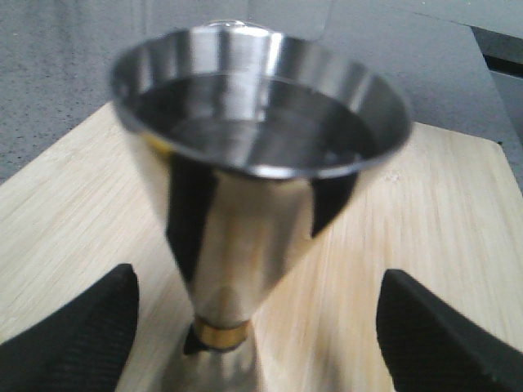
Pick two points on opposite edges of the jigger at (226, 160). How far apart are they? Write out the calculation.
True span ≈ 4.2 cm
Endpoints: (112, 70), (319, 234)
Apparent span = √((319 − 112)² + (234 − 70)²) = 264 px
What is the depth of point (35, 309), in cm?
15.0
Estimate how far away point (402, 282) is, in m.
0.102
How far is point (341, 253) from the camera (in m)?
0.198
